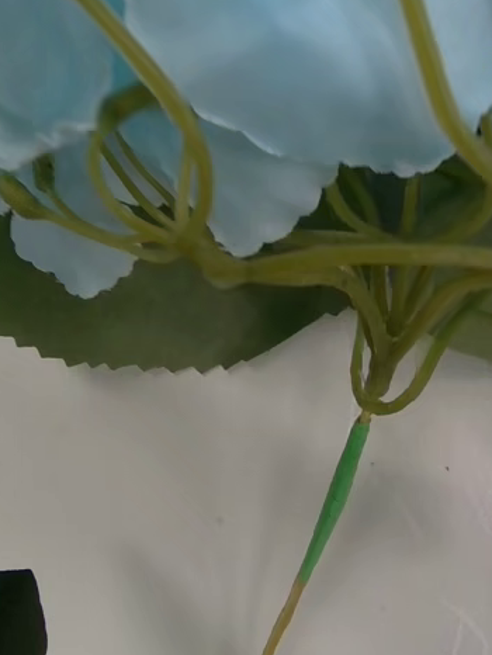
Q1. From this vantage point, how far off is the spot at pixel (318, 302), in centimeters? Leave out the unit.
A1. 12.1

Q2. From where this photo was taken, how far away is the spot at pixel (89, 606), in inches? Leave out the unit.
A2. 6.4

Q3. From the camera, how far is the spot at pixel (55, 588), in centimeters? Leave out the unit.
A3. 16.6

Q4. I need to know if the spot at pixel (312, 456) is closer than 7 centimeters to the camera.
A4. Nope

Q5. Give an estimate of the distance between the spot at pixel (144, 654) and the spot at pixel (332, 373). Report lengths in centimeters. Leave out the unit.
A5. 10.4

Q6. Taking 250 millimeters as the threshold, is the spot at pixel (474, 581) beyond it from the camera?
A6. Nope

